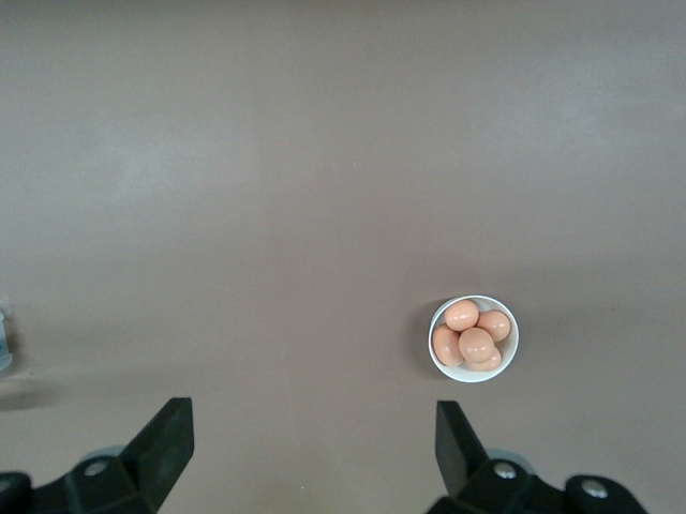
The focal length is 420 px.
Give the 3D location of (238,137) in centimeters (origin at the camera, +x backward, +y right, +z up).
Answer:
(-54.4, -14.1, 15.9)

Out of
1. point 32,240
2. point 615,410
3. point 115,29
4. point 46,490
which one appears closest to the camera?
point 46,490

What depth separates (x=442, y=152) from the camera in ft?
1.799

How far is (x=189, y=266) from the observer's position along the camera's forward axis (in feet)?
1.866

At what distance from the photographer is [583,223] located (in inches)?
22.16

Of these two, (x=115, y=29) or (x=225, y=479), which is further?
(x=225, y=479)

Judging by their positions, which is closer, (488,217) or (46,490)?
(46,490)

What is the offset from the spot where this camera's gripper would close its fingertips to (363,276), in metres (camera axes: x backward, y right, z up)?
(-0.409, 0.036, 0.035)

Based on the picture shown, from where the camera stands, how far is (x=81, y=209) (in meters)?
0.557

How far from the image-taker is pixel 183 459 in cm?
14.3

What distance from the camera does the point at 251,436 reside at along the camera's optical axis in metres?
0.605

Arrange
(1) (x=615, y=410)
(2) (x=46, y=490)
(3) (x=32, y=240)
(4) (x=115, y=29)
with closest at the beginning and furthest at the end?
(2) (x=46, y=490) < (4) (x=115, y=29) < (3) (x=32, y=240) < (1) (x=615, y=410)

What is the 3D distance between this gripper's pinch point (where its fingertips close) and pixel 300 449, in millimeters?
500

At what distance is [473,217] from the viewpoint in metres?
0.561

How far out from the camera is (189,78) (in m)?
0.533

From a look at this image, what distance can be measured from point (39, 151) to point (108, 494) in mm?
603

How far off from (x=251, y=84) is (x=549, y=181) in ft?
1.360

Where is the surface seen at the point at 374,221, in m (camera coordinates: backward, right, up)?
(-0.561, 0.039, 0.051)

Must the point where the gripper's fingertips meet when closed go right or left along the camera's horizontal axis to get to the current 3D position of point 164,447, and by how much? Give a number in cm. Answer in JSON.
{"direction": "left", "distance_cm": 4.4}

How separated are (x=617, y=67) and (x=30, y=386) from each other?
0.920m

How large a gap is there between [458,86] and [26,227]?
610mm

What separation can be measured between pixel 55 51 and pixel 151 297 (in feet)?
1.111

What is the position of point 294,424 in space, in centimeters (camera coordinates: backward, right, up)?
(-60.3, -7.5, -24.2)

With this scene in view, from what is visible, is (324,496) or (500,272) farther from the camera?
(324,496)

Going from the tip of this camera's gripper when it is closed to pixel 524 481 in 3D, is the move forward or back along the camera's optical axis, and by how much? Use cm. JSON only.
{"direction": "back", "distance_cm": 6.3}

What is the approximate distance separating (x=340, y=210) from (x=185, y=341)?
11.23 inches

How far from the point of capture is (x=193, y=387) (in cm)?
59.4
